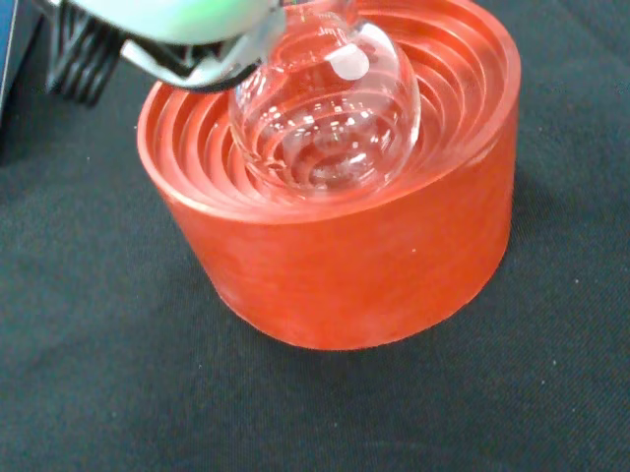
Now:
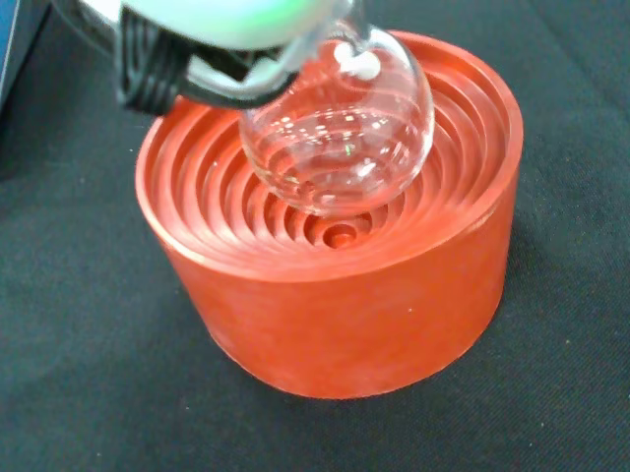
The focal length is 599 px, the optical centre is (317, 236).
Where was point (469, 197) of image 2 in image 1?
[468, 134]
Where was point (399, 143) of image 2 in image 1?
moved
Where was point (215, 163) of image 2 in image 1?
[215, 125]
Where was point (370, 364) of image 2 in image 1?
[378, 309]
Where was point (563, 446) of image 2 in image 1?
[575, 382]
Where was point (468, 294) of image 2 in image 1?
[472, 234]
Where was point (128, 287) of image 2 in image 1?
[137, 256]
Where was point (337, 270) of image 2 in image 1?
[337, 209]
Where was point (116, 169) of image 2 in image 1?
[120, 146]
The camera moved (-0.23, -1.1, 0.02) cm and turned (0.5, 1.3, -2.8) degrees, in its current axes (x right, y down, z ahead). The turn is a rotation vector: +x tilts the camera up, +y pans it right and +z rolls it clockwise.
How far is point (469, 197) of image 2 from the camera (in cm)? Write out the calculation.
Same point in image 1: (468, 134)
Lens distortion: small
Without the rotation = (468, 134) rotated by (-0.5, -1.3, 2.8) degrees = (458, 147)
Parallax in y = 147 - 197 = -50 px
Pixels from centre = 147 - 236 = -89 px
Depth = (focal length * move down - pixels from centre * move ahead) / parallax = (599 * (-1.1) - (-89) * 0.02) / (-50) = (-658.9 - (-1.78)) / (-50) = -657.12 / (-50) = 13.1 cm
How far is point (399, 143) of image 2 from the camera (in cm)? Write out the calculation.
Same point in image 1: it moved, so can't triangulate
Estimated depth ~ 14.2 cm
